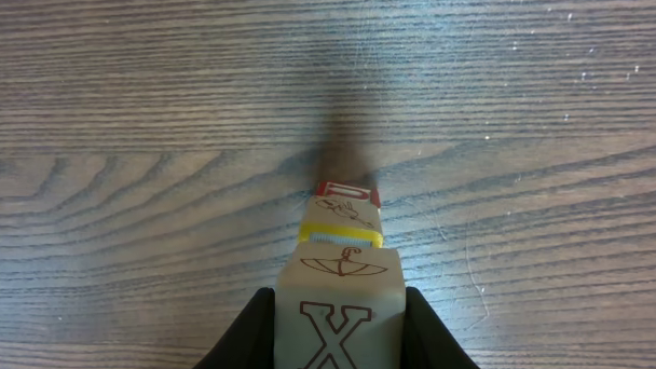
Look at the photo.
Operator: Estimate the camera's range to the wooden table seen at (112, 109). Roughly is fine.
Robot: 18 cm.
Operator: Could you work out the distance between the spot at (278, 64) and the wooden table seen at (112, 109)? Roughly is fine.
Robot: 9 cm.
Operator: I'm trying to tell which is farther from the camera, the spot at (167, 66) or the tower seen at (342, 273).
Robot: The spot at (167, 66).
Operator: How far off is the spot at (66, 226) from whoever took this picture? Roughly is fine.
Robot: 20 cm.
Operator: Of the two, the spot at (641, 73) and the spot at (138, 276), which one is farther back?
Robot: The spot at (138, 276).
Operator: How far back from the lens is the spot at (90, 52)? Roughly is fine.
Robot: 17 cm.
Operator: Under 9.3 cm from the camera, the spot at (278, 64)?
Robot: No.
